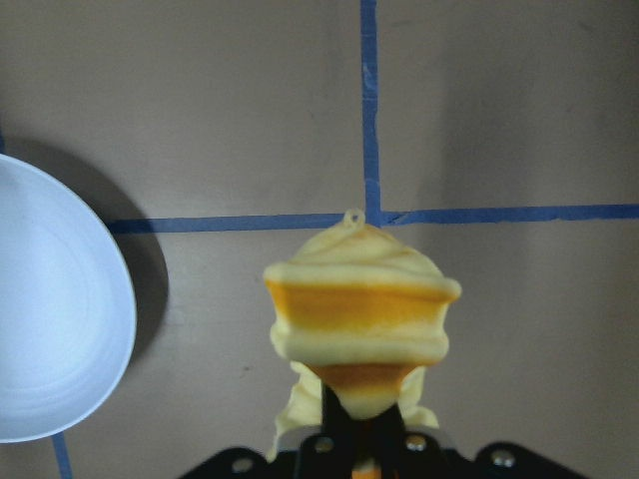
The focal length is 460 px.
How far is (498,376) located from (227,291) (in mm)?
208

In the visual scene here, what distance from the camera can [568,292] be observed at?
0.324 m

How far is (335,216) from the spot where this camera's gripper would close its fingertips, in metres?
0.170

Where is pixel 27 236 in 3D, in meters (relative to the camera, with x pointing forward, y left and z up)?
(0.320, 0.203, 0.002)

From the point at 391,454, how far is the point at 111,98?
0.279 metres

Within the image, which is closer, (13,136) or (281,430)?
(281,430)

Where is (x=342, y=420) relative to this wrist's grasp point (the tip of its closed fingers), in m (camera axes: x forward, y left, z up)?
(-0.032, 0.006, 0.008)

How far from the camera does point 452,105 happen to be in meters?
0.293

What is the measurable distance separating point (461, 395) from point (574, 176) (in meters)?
0.175

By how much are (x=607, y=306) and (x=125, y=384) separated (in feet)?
1.172

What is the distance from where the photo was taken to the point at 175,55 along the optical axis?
0.289 m

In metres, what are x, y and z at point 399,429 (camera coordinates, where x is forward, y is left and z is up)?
(0.121, -0.020, -0.050)

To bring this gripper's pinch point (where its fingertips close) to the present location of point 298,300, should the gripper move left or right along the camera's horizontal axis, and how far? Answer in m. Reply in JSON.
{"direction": "left", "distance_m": 0.019}

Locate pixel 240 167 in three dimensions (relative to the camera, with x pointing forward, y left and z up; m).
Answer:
(0.306, 0.054, 0.048)

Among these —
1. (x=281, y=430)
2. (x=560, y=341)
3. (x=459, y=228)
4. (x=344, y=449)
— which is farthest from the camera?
(x=560, y=341)

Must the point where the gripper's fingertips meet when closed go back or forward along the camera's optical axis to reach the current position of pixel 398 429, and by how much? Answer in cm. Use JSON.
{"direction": "back", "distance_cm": 3.9}

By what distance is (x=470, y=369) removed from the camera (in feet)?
1.121

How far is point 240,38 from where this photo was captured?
0.285 m

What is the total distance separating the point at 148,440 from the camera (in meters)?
0.365

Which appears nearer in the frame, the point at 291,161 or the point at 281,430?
the point at 281,430

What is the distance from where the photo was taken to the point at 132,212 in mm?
316

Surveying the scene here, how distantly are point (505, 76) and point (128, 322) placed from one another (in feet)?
0.962

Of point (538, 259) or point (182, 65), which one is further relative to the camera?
point (538, 259)

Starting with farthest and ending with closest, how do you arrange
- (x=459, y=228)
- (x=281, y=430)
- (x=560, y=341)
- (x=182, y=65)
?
(x=560, y=341) → (x=459, y=228) → (x=182, y=65) → (x=281, y=430)

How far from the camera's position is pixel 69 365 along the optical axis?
34.3cm

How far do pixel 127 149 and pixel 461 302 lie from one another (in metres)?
0.250

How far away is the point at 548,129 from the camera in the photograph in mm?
296
